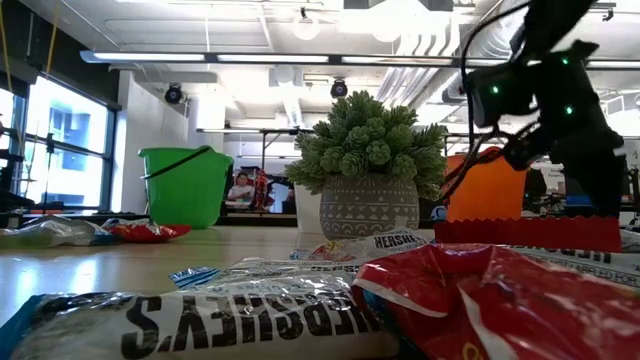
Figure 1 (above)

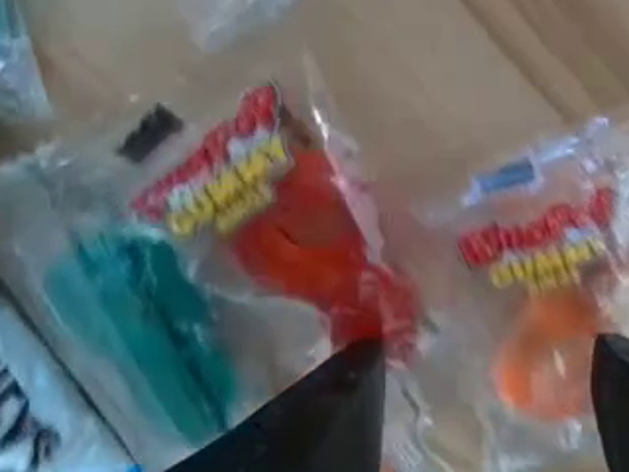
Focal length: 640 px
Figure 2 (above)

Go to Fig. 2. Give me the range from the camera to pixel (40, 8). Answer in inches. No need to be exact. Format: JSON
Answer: {"answer_in": 4}
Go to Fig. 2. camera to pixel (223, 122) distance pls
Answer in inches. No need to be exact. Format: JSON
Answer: {"answer_in": 4}
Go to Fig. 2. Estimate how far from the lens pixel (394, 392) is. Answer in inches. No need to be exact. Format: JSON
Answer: {"answer_in": 5}
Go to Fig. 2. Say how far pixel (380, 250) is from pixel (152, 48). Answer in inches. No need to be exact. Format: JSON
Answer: {"answer_in": 2}
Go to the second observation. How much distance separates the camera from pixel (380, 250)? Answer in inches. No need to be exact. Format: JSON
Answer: {"answer_in": 4}
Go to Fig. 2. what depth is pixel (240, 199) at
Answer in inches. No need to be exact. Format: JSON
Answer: {"answer_in": 4}
